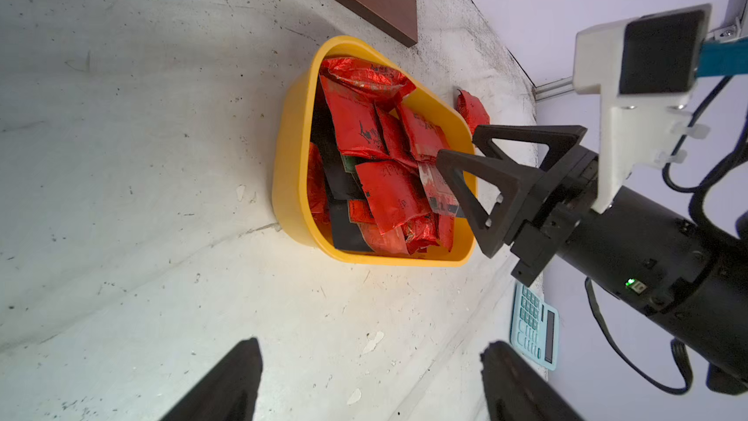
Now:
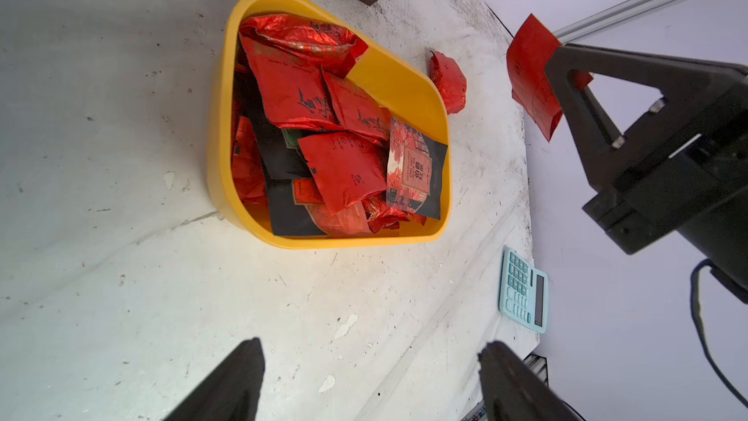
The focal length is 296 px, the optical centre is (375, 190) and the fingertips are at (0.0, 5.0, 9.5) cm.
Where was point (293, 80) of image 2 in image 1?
[356, 113]
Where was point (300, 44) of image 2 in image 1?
[361, 83]
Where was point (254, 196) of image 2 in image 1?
[316, 212]
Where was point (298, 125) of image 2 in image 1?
[355, 153]
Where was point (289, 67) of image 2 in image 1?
[352, 102]
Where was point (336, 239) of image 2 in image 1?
[378, 257]
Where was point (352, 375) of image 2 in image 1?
[376, 391]
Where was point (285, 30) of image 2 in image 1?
[350, 70]
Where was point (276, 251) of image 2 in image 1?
[320, 263]
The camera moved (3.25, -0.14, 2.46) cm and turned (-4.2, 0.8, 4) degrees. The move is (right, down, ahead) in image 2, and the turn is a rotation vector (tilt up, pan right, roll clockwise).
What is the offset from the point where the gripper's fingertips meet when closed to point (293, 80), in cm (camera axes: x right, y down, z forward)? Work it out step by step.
Same point in image 1: (356, 113)
Lens distortion: small
With the camera's turn undone = (356, 113) rotated by (4.2, -0.8, -4) degrees = (345, 91)
Disparity in x = 345 - 293 = 52 px
Pixels from centre = 345 - 375 = -30 px
Depth = (focal length * move right - pixels from centre * move ahead) / disparity = (296 * 3.25 - (-30) * 2.46) / 52 = (962 - (-73.8)) / 52 = 1035.8 / 52 = 19.9 cm
Right of the camera: about -5.6 cm
Down from the camera: about -7.0 cm
Offset = (right, down, depth) - fingertips = (-5.6, -7.0, 19.9) - (0.0, 5.0, 9.5) = (-5.6, -12.0, 10.4) cm
Between the fingers? no
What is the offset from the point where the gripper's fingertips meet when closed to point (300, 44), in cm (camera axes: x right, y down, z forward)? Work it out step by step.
Same point in image 1: (361, 83)
Lens distortion: small
With the camera's turn undone = (361, 83) rotated by (4.2, -0.8, -4) degrees = (348, 59)
Disparity in x = 348 - 300 = 48 px
Pixels from centre = 348 - 375 = -27 px
Depth = (focal length * move right - pixels from centre * move ahead) / disparity = (296 * 3.25 - (-27) * 2.46) / 48 = (962 - (-66.42)) / 48 = 1028.42 / 48 = 21.4 cm
Right of the camera: about -5.5 cm
Down from the camera: about -9.9 cm
Offset = (right, down, depth) - fingertips = (-5.5, -9.9, 21.4) - (0.0, 5.0, 9.5) = (-5.5, -14.9, 11.9) cm
Between the fingers? no
